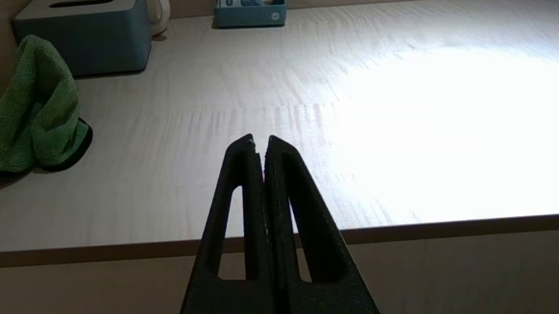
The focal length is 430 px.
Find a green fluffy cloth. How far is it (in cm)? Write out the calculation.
Position in the image: (31, 132)
Edge pixels: (10, 174), (68, 69)
Apparent size = √((68 − 10)² + (174 − 69)²) = 120 px
True size ≈ 12.3 cm
Depth = focal length × true size / apparent size = 430 × 12.3 / 120 = 44.1 cm
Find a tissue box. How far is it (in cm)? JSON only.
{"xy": [91, 22], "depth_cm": 55.0}
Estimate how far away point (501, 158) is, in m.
0.409
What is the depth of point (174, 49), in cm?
66.0
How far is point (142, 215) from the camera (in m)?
0.384
